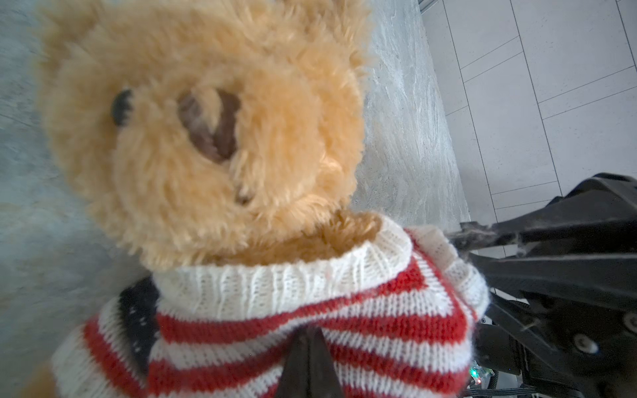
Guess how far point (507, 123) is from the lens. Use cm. around 56.4 centimetres
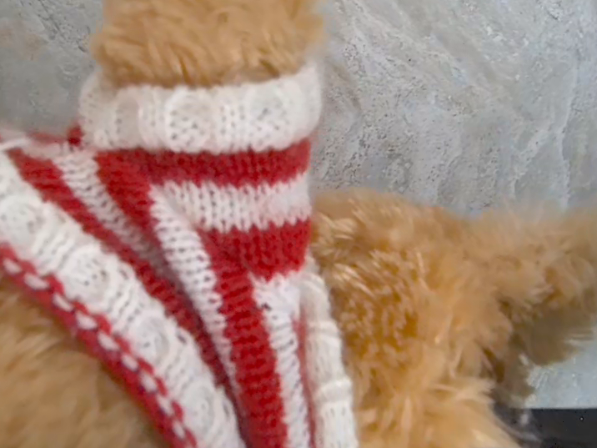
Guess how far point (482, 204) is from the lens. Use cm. around 28.6 centimetres
